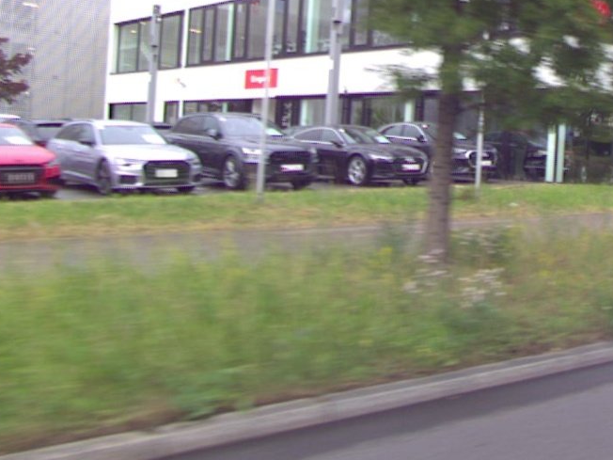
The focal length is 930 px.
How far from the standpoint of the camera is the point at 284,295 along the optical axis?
279 inches

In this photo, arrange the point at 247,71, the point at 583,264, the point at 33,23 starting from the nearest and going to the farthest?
the point at 583,264, the point at 247,71, the point at 33,23

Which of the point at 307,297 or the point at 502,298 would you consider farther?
the point at 502,298

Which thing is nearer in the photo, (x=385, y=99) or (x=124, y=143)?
(x=385, y=99)

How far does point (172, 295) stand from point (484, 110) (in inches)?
118

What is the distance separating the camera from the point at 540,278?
8.46m

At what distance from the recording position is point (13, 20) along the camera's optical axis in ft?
192

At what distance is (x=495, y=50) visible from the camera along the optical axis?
693 cm

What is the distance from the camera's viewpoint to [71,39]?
6044 cm

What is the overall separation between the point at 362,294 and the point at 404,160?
1518 centimetres

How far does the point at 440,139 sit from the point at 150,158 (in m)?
11.1

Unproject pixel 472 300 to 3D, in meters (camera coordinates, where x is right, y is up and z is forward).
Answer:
(1.39, -0.56, 7.73)

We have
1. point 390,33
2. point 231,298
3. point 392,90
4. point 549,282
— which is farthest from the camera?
point 549,282

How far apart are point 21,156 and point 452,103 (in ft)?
36.8

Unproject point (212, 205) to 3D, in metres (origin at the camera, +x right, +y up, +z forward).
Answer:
(-1.46, 0.39, 14.99)

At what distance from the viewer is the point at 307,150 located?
20.5m

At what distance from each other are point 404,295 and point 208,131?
48.7 ft

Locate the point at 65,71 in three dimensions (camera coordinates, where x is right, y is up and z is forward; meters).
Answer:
(-15.04, 9.75, 60.46)

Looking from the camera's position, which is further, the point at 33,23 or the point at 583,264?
the point at 33,23

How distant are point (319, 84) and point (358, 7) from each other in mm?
23536

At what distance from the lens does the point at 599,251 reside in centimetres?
950

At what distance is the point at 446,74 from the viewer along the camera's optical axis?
7108 mm

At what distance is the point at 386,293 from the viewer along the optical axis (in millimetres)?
7535
